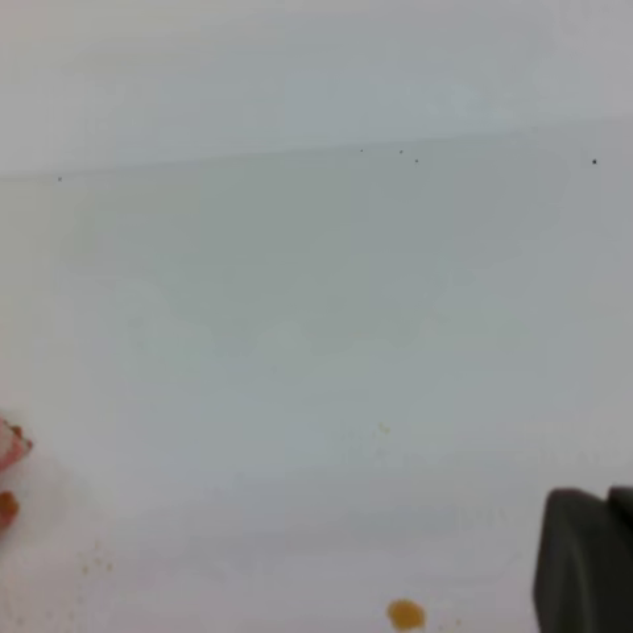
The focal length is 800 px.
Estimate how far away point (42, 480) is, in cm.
32.0
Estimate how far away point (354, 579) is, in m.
0.29
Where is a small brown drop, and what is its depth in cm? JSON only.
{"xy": [406, 612], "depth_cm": 27.8}
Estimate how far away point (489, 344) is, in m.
0.39
